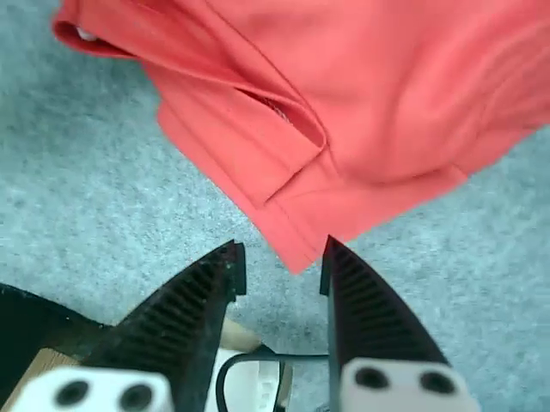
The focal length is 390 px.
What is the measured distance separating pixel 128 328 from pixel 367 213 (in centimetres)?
13.4

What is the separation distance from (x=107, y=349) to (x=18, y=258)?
17.9cm

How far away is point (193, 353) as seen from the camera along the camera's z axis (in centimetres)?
8.6

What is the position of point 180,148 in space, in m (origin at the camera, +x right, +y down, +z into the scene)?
(-0.043, -0.025, 0.186)

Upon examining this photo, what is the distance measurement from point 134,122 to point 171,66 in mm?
46

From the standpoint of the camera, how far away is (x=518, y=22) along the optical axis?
0.480 feet

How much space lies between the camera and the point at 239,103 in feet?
0.56

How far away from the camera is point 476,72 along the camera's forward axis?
0.15m

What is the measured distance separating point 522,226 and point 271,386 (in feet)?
0.56

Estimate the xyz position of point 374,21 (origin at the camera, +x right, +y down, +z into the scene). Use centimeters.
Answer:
(4.0, -6.9, 15.2)

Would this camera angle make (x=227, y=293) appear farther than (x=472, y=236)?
No

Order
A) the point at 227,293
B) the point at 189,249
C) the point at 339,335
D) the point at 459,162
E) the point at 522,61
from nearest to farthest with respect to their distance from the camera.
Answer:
the point at 339,335 → the point at 227,293 → the point at 522,61 → the point at 459,162 → the point at 189,249

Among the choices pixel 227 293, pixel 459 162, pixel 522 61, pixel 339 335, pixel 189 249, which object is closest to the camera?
pixel 339 335

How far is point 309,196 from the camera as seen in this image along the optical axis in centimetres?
19.4

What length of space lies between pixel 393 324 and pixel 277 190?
0.11 metres

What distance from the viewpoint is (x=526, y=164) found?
0.18 metres

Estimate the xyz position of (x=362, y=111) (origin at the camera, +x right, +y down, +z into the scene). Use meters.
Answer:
(0.040, -0.038, 0.168)

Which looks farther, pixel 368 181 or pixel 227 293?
pixel 368 181

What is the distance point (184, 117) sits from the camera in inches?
6.99

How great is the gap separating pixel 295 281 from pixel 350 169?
76 mm

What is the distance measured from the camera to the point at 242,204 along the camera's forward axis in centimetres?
19.9

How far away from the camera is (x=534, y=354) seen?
0.23 metres

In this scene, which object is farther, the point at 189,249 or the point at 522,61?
the point at 189,249
